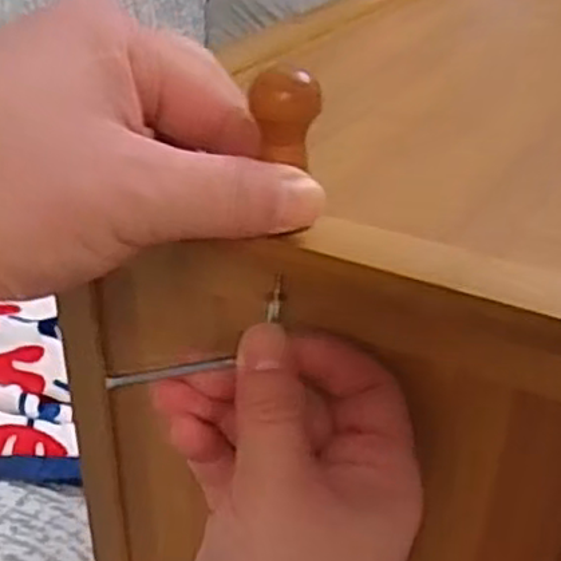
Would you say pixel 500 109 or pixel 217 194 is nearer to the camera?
pixel 217 194

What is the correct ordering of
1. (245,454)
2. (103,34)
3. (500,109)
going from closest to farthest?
(103,34) → (245,454) → (500,109)

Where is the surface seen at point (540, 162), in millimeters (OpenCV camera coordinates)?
(85, -37, 289)

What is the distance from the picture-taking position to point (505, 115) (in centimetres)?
33.2

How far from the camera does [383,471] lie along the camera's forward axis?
0.784ft

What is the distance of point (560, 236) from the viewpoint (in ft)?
0.784

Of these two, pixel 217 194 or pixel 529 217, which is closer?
pixel 217 194

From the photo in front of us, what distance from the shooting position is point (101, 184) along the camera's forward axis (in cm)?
18.5

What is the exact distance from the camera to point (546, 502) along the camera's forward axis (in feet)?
0.848

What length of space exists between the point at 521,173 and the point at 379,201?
5.3 centimetres

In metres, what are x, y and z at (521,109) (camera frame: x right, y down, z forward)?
(0.091, -0.063, 0.338)

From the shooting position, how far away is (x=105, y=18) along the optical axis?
0.204 m

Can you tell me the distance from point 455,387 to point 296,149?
0.090 metres

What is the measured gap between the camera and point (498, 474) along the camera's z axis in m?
0.265

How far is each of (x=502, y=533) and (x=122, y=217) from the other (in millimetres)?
167

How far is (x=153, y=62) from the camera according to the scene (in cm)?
21.1

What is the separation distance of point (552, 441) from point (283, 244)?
101mm

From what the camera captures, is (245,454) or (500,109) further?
(500,109)

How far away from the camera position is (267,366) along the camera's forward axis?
0.242 m

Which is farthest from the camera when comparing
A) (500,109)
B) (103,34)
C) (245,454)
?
(500,109)

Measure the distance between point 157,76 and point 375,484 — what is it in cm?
12.3

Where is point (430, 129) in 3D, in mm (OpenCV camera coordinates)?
(53, -52, 313)

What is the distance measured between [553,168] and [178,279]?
12.8 centimetres
